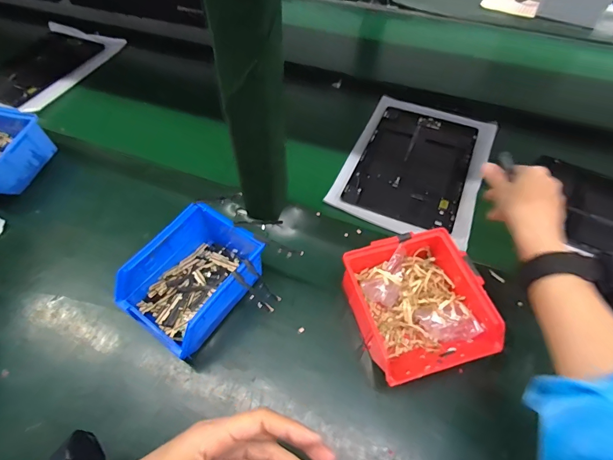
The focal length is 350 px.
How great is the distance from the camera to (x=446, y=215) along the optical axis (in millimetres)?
492

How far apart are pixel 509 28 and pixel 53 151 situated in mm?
1009

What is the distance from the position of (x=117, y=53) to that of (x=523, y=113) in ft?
2.79

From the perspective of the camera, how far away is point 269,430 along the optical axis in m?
0.24

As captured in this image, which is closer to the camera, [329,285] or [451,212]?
[329,285]

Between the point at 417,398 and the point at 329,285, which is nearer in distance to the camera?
the point at 417,398

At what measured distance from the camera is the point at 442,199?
0.51 metres

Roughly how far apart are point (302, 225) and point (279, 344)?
15.6cm

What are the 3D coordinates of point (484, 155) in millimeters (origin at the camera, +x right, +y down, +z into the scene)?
(271, -114, 552)

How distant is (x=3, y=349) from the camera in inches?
15.14

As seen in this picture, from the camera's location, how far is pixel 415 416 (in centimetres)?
35.1

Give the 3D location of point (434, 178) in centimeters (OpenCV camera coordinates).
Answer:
(18.8, -7.6, 53.0)

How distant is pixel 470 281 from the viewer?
1.202 feet

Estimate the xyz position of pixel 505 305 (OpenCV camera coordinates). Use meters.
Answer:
(0.228, 0.087, 0.417)

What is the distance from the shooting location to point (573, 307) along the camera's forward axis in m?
0.29

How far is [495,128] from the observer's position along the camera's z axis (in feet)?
1.94

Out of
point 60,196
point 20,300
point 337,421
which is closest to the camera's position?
point 337,421

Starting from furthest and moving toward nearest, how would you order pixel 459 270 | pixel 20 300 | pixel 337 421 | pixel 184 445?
pixel 20 300
pixel 459 270
pixel 337 421
pixel 184 445

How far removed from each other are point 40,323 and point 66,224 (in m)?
0.15

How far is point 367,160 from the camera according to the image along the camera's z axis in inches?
21.59

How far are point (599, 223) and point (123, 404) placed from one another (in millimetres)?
629

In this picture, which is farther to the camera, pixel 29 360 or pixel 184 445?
pixel 29 360

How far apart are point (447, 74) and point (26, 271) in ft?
3.50
